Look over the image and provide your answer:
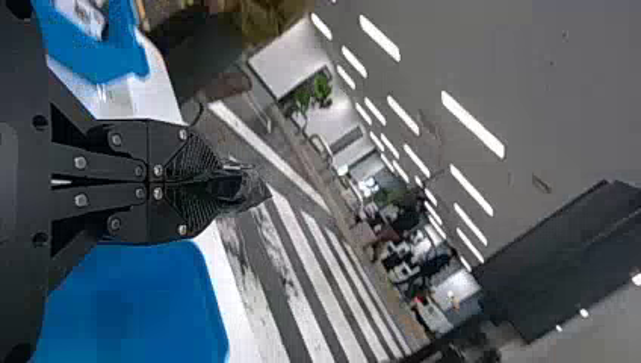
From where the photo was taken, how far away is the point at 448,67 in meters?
4.180

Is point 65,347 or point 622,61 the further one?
point 622,61

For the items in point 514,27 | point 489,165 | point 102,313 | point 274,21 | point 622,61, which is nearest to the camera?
point 102,313

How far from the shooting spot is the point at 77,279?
0.279 metres

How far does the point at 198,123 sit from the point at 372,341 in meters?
3.192

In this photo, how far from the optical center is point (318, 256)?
4.131 metres

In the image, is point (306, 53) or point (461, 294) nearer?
point (306, 53)

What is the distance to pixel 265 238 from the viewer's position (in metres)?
2.952

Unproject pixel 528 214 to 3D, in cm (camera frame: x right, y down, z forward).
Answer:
(290.4, 48.8, 467.3)

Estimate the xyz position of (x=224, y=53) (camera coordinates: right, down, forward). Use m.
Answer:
(-0.484, -0.605, 1.565)

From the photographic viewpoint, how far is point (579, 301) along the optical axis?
4.142 ft

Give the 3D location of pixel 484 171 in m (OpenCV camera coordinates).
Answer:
(2.502, -0.131, 5.154)

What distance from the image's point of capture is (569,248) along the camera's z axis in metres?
1.284

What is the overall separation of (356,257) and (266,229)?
3.698 meters

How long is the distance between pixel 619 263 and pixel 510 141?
9.815 feet

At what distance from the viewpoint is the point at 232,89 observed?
220.8 cm

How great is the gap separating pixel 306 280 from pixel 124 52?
2.918m

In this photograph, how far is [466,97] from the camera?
4.229 m

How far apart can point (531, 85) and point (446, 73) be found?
1.447 meters

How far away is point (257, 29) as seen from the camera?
1.456 meters

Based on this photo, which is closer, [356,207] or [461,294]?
[356,207]

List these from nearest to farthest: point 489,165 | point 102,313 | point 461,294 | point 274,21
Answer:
point 102,313, point 274,21, point 489,165, point 461,294

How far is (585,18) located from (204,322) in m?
2.850
